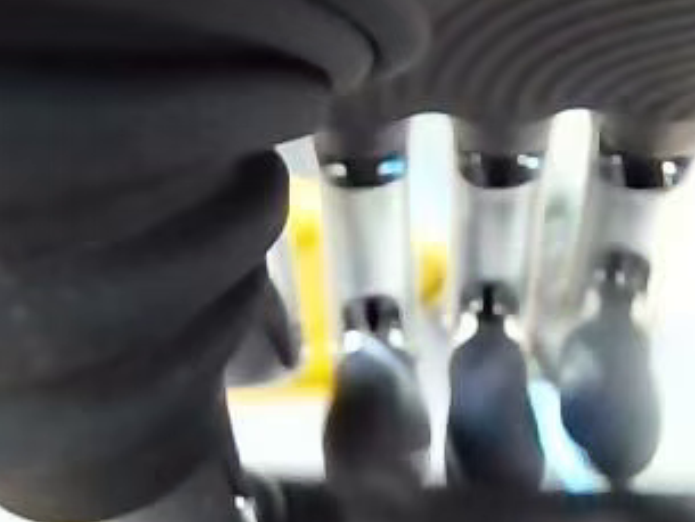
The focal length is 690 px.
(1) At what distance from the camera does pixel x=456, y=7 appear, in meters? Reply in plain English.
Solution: The camera sees pixel x=456, y=7 at a depth of 0.073 meters.
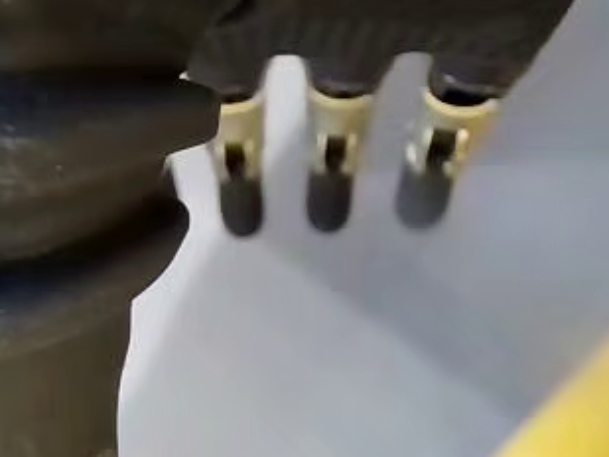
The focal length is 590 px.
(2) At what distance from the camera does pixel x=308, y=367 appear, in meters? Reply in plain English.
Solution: The camera sees pixel x=308, y=367 at a depth of 0.735 meters.
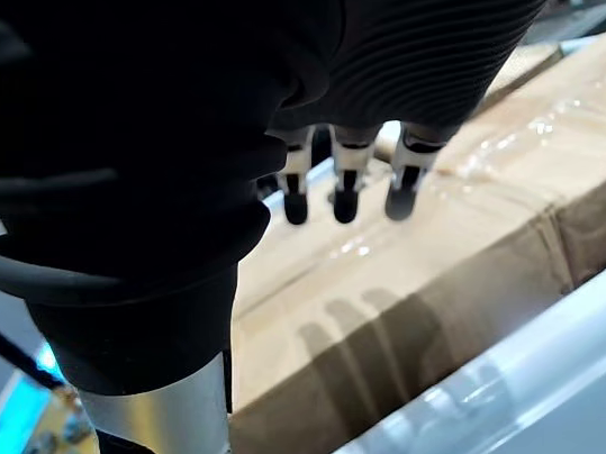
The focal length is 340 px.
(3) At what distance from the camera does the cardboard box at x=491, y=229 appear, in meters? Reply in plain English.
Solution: The camera sees the cardboard box at x=491, y=229 at a depth of 0.216 meters.
